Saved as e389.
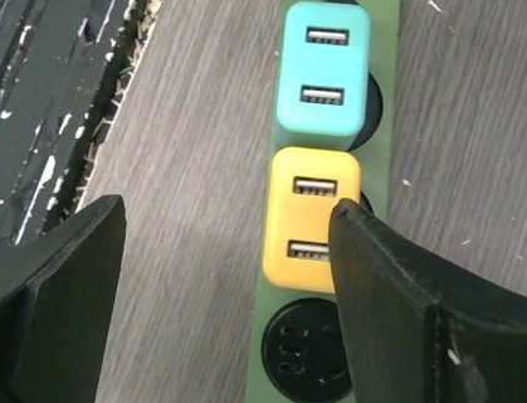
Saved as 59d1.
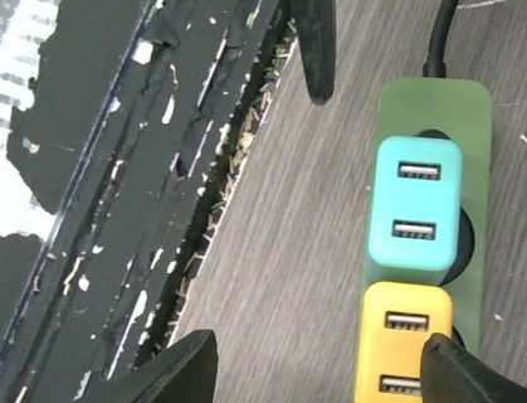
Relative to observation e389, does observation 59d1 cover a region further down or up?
Up.
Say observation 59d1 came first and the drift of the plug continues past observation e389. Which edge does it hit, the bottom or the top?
The top.
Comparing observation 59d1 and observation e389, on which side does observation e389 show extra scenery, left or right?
Right.
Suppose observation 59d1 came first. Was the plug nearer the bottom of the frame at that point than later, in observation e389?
Yes.
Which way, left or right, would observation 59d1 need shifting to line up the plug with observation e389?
Left.
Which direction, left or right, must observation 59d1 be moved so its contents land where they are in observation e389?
Left.
